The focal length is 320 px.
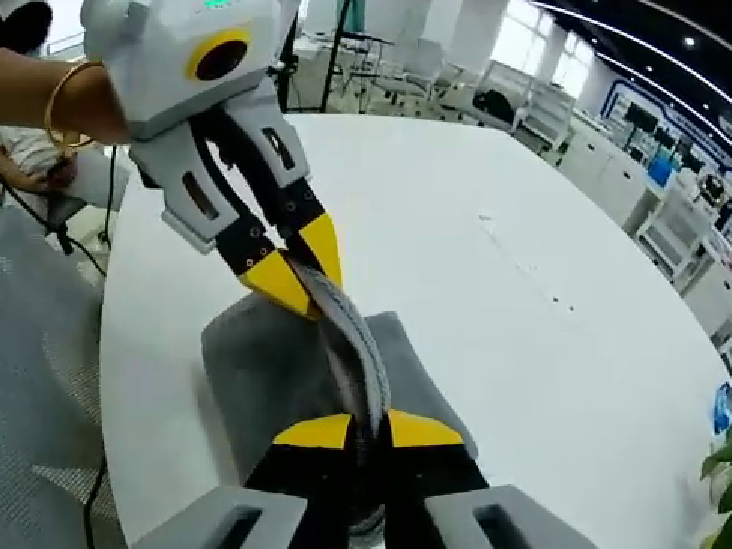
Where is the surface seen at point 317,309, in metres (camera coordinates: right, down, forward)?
(-0.025, 0.018, 0.166)

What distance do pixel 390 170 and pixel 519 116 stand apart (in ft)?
7.51

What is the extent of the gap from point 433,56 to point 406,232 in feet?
11.08

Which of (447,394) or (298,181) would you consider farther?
(447,394)

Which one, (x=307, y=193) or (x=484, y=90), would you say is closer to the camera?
(x=307, y=193)

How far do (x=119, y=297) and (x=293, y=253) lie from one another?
0.27m

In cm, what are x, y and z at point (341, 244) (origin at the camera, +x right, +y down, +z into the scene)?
(-3.1, -4.0, 41.7)

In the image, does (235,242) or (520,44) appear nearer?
(235,242)

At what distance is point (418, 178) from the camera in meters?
0.60

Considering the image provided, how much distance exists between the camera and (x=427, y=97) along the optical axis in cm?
291.8

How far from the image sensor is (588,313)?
16.77 inches

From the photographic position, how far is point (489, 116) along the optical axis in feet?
7.39

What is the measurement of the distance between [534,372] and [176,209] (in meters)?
0.38

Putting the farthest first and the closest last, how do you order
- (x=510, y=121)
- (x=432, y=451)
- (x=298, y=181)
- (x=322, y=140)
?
1. (x=510, y=121)
2. (x=322, y=140)
3. (x=298, y=181)
4. (x=432, y=451)

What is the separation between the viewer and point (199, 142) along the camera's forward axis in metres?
0.14

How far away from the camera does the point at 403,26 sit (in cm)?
380.3

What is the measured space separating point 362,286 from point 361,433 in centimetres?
26.7

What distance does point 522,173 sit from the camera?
2.540 feet

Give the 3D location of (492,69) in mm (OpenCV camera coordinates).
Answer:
(1199, -1916, 2374)

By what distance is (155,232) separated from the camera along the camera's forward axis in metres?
0.36

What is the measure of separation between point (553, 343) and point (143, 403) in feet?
1.57

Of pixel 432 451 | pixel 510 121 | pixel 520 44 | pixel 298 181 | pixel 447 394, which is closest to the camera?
pixel 432 451

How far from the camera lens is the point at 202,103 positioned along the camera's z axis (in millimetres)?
121
